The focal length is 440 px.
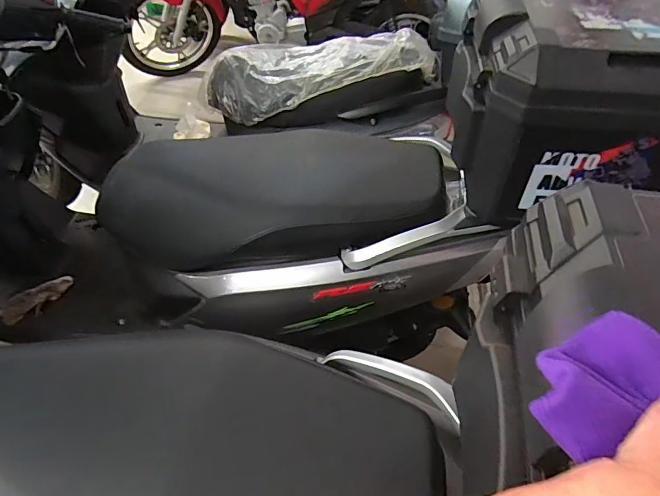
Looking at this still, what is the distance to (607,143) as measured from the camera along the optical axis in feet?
1.969

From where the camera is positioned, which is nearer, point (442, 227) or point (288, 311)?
point (442, 227)

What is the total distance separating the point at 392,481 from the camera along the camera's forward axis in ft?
1.660

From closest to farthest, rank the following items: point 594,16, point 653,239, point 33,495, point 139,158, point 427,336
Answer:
point 653,239 → point 33,495 → point 594,16 → point 139,158 → point 427,336

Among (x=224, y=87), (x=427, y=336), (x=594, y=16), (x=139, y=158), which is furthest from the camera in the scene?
(x=224, y=87)

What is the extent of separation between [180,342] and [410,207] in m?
0.478

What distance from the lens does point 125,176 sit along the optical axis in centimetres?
97.5

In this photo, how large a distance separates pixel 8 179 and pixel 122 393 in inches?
33.81

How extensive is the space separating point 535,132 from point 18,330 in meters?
1.331

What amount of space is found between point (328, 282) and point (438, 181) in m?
0.301

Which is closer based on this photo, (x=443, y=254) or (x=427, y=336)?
(x=443, y=254)

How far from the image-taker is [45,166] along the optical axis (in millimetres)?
1768

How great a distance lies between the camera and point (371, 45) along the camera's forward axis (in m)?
1.321

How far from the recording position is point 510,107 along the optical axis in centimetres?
59.3

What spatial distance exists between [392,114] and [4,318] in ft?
3.958

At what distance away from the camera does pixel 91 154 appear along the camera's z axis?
5.034ft

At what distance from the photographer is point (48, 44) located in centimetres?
97.2

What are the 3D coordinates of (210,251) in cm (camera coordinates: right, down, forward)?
(-25.3, 0.7, 92.2)

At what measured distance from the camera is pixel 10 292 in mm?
1187

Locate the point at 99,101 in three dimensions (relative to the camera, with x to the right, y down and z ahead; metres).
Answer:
(-0.779, -0.494, 1.472)

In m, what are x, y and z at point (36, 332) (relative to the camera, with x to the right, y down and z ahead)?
(-0.807, 0.231, 1.197)

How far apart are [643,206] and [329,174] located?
1.972ft

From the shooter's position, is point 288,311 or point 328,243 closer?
point 328,243
